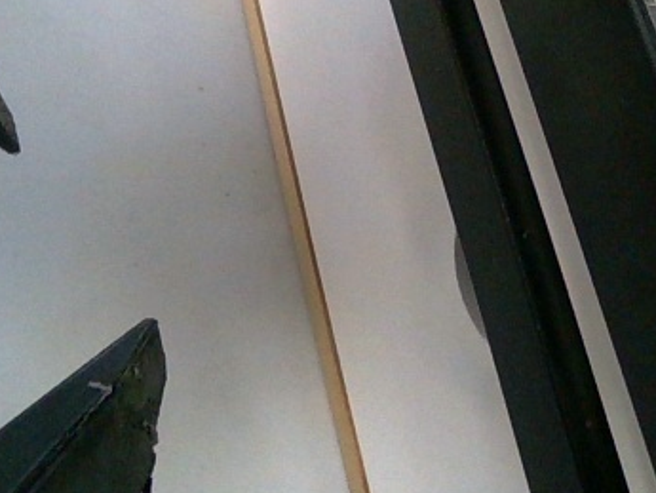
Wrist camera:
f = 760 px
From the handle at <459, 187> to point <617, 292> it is 3 cm.
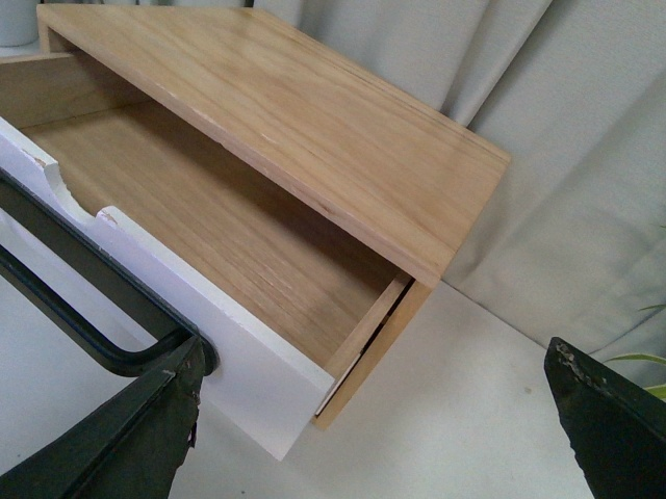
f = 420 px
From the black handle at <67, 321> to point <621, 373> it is 59 cm.
